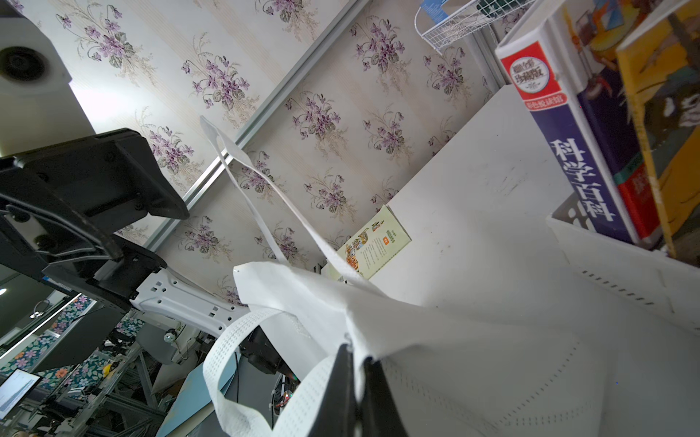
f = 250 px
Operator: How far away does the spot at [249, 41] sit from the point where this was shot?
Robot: The spot at [249, 41] sits about 56.7 cm away.
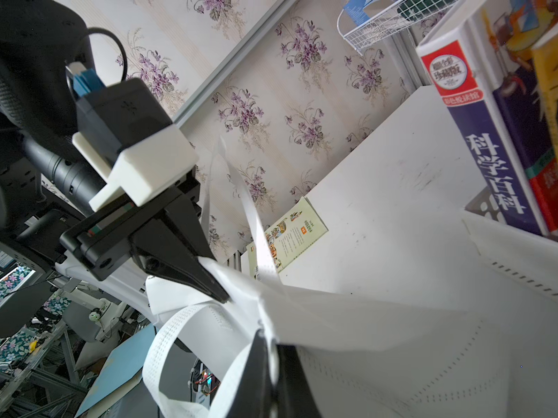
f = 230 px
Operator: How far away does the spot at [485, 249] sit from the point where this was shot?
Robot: The spot at [485, 249] sits about 27.2 cm away.
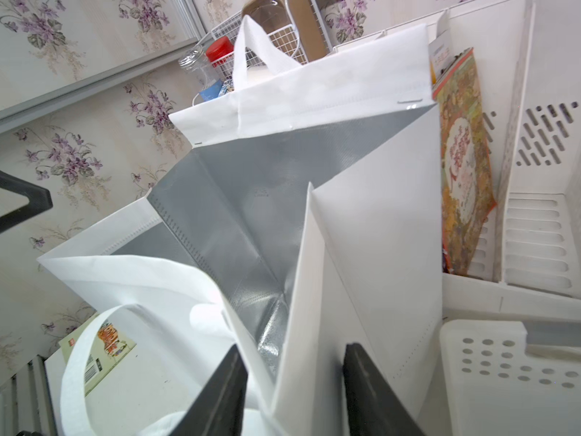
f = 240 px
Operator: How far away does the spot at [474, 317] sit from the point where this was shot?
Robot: The spot at [474, 317] sits about 26.8 cm away.
